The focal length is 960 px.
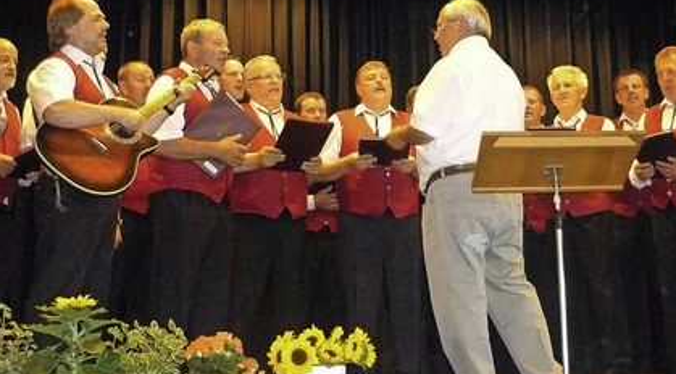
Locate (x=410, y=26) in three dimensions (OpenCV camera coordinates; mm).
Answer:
(616, -1364, 8141)

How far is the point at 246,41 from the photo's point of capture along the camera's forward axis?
7.77 metres

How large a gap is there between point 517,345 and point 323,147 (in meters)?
1.67

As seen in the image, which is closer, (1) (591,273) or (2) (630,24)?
(1) (591,273)

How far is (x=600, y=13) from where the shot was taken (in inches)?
331

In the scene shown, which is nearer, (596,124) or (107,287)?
(107,287)

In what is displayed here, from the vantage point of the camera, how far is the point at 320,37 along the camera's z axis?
800 cm

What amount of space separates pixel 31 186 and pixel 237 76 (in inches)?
47.3

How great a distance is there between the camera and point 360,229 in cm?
495

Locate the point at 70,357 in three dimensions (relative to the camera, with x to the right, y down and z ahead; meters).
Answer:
(-0.87, 0.55, 3.24)

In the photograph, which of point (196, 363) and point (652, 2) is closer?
point (196, 363)

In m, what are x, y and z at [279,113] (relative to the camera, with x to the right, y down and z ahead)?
(-0.32, -0.41, 5.37)

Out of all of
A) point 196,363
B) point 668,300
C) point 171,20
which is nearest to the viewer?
point 196,363

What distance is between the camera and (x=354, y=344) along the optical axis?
3.53 meters

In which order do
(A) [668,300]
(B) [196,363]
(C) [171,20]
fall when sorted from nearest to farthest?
(B) [196,363] < (A) [668,300] < (C) [171,20]

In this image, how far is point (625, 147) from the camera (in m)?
3.55

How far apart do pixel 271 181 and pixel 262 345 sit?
1044 millimetres

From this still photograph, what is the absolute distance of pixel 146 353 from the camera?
3319 millimetres

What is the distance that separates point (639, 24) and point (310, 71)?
301cm

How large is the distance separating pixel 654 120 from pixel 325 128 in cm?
203

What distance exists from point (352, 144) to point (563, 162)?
1.89m

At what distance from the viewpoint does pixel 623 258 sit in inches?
218

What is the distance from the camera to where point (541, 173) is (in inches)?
141
